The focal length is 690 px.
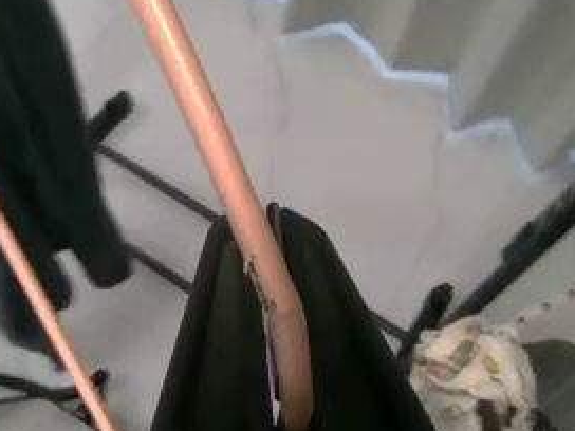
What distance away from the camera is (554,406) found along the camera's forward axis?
1.017 m

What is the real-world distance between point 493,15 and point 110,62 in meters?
0.752

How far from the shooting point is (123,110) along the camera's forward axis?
52.98 inches

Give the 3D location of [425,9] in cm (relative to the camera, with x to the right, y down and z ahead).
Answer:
(25.5, -39.1, 136.3)

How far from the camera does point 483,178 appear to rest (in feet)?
4.688

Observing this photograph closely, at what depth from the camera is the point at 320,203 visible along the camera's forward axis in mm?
1332

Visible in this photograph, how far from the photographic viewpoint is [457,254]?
1336 mm

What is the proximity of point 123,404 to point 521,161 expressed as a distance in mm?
927

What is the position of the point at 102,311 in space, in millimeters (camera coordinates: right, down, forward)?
(-326, 168, 1156)

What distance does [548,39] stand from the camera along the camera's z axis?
126.9 centimetres

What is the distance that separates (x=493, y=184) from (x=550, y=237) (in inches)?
28.40

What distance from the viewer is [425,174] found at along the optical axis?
1410 mm

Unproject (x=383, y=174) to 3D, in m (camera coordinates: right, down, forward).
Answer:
(0.182, -0.080, 1.394)

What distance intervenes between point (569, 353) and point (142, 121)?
0.871 metres

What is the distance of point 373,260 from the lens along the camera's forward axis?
1.297 m

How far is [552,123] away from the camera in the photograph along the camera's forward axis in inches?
54.17

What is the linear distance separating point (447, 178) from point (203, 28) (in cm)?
60.6

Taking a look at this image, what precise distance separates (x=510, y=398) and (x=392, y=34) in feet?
3.165
